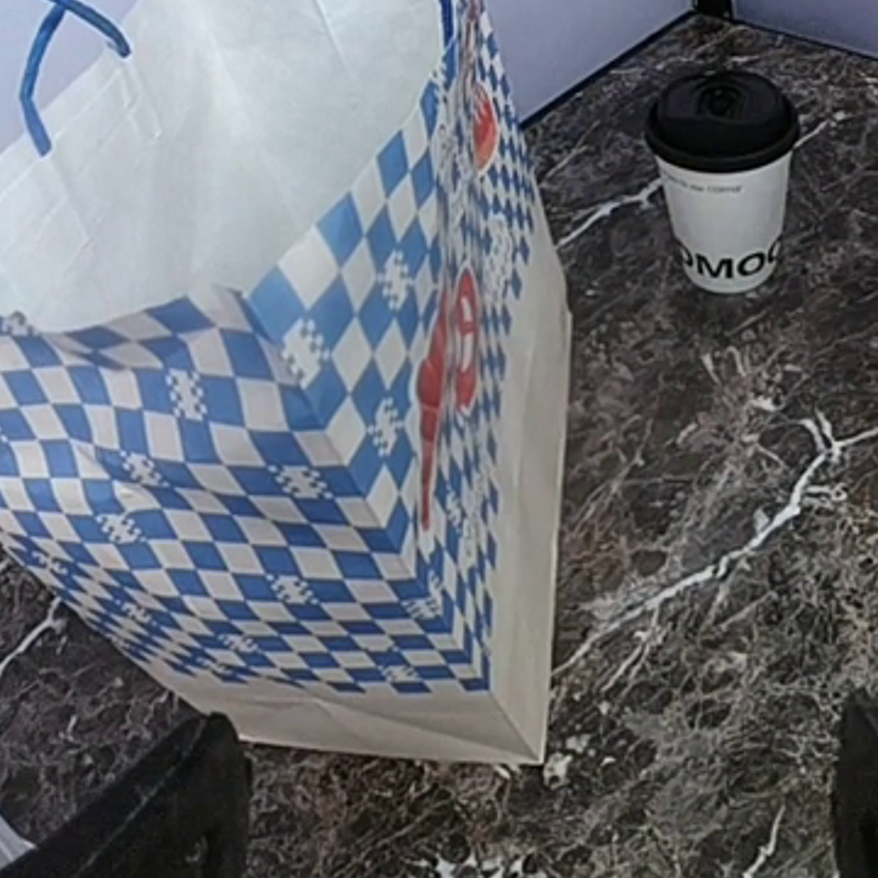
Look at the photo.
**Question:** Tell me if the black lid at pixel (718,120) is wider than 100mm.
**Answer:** No

